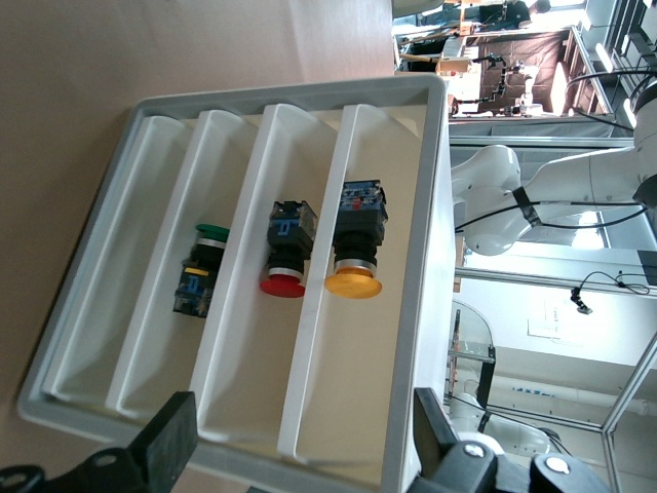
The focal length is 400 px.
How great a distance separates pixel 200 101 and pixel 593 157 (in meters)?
0.756

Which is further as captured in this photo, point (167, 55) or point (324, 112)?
point (167, 55)

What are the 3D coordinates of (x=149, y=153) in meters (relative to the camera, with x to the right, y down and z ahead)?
(-0.166, -0.089, 0.361)

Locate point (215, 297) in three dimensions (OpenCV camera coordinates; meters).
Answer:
(-0.080, 0.032, 0.271)

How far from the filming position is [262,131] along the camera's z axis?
1.016 feet

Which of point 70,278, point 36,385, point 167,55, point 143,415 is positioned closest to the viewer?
point 143,415

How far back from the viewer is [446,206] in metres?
0.336

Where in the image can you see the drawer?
[395,256]

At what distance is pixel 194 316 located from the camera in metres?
0.331

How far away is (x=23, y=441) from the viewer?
307 mm

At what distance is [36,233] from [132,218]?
0.233ft

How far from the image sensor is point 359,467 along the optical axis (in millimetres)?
223

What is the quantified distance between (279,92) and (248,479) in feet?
0.897

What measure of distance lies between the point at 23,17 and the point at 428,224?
318 mm

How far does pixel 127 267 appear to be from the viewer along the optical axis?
1.124 ft

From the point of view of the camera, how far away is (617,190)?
73.7 cm

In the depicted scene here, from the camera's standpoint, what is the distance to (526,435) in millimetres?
1423

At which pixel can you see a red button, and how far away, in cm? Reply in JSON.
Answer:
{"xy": [284, 256], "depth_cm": 31.9}

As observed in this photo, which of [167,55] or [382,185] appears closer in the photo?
[382,185]

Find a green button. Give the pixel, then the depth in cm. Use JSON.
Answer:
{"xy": [199, 273], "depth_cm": 32.3}
